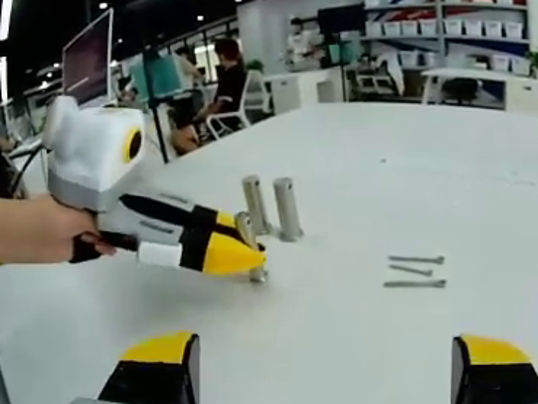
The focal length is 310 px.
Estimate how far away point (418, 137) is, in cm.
61.2
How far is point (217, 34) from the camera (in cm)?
527.8
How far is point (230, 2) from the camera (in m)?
5.049
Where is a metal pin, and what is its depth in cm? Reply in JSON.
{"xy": [288, 221], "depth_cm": 31.3}
